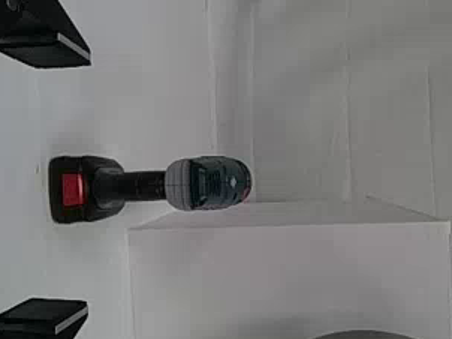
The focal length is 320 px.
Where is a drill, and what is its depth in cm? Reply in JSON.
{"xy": [205, 183], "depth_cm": 26.2}
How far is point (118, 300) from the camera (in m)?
0.401
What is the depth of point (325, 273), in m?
0.402
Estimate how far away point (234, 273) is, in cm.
41.6
